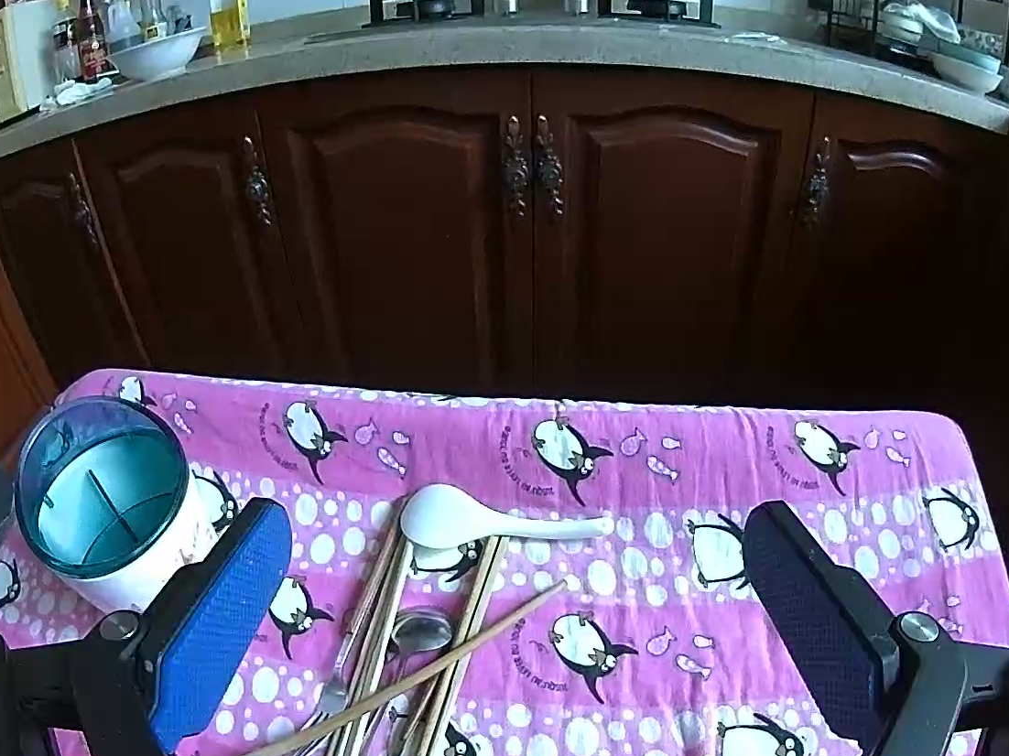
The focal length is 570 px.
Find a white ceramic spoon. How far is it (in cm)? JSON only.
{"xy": [443, 515], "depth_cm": 37.2}
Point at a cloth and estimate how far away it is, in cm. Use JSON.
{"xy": [641, 739], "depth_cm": 25.6}
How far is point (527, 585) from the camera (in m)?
0.35
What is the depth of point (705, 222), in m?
0.78
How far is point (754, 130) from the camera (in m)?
0.69
